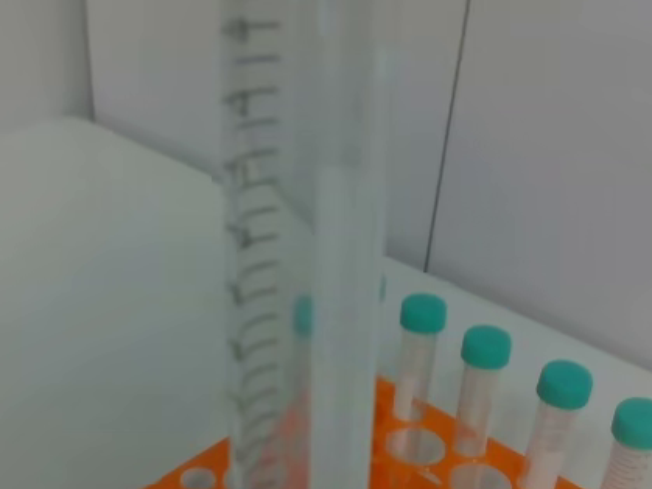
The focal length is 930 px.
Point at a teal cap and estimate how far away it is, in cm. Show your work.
Pixel: (643, 422)
Opposite edges: (634, 447), (650, 399)
Span in the image = √((650 - 634)² + (447 - 399)²) = 51 px
Physical span ≈ 2.0 cm
Distance from the camera = focal length · physical span / span in the image = 930 · 2.0 / 51 = 36.5 cm
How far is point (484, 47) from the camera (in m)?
0.566
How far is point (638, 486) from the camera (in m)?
0.376
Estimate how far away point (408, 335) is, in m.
0.425
